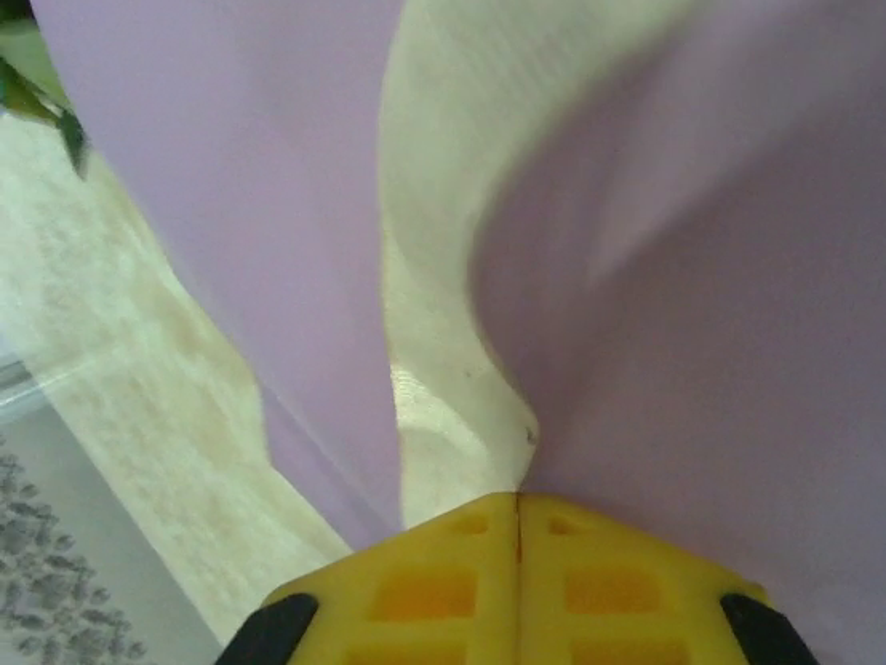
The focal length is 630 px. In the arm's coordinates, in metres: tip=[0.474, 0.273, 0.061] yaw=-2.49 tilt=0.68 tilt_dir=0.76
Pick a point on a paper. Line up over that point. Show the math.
Paper: pixel (768, 298)
Spot straight below the gripper: (658, 377)
Gap right in the image ≈ 0.019 m
Gap up in the image ≈ 0.030 m
Image right, in the arm's axes = (cos(yaw), sin(yaw)) = (cos(-2.49), sin(-2.49)) = (-0.795, -0.606)
Image up, in the arm's axes = (-sin(yaw), cos(yaw)) = (0.606, -0.795)
Move = gap right · image right + gap up · image up = 0.019 · (-0.795, -0.606) + 0.030 · (0.606, -0.795) = (0.003, -0.035) m
New position = tip + move = (0.474, 0.273) + (0.003, -0.035) = (0.477, 0.238) m
Length of the move = √(0.003² + (-0.035)²) = 0.035 m
Lined up before moving (within 0.02 m)? 0.035 ≥ 0.02, so no
